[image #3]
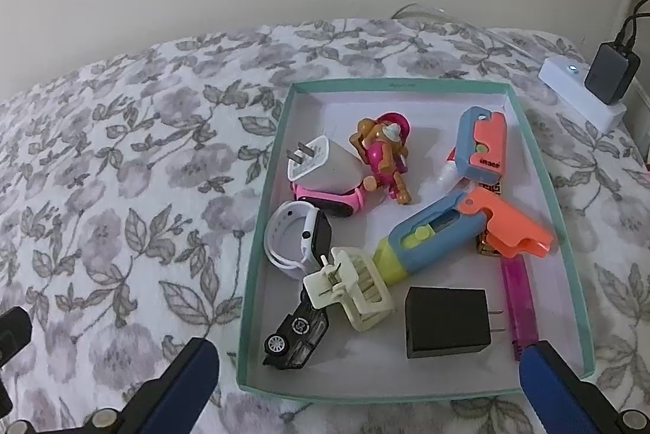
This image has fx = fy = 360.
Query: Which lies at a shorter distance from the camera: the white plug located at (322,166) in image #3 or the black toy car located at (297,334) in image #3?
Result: The black toy car.
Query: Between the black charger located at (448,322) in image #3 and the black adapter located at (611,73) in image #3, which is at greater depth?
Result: The black adapter.
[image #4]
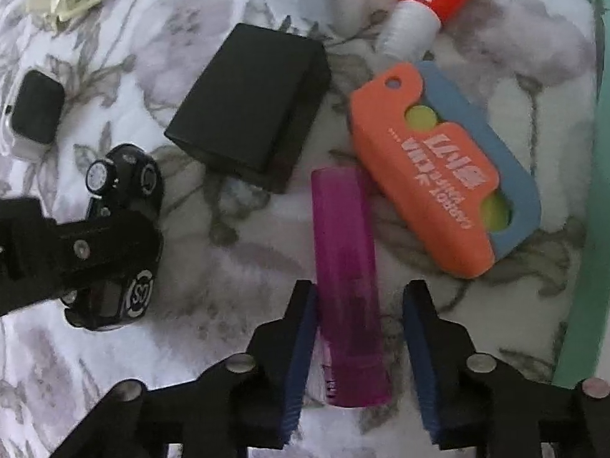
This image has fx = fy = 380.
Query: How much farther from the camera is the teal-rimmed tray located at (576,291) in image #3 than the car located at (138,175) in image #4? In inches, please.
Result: 4.0 in.
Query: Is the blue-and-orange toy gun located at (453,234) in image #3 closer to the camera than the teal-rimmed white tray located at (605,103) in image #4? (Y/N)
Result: N.
